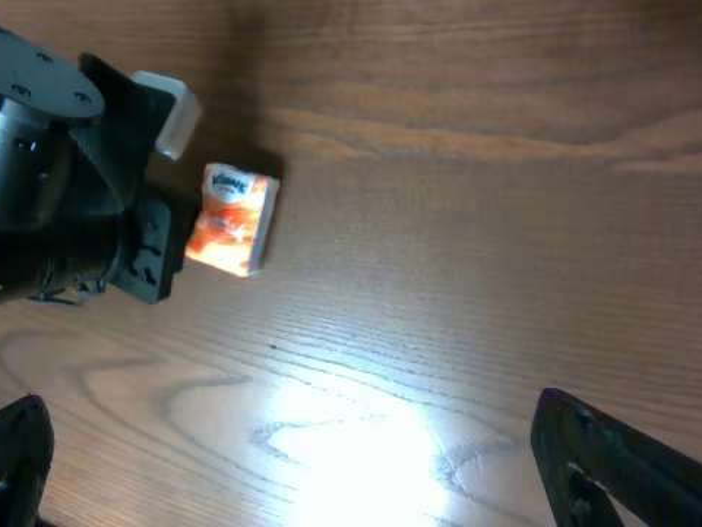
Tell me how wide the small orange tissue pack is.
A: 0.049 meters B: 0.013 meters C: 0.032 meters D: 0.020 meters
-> A
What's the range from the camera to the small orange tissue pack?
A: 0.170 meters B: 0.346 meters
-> B
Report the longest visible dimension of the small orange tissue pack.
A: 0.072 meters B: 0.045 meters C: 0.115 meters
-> A
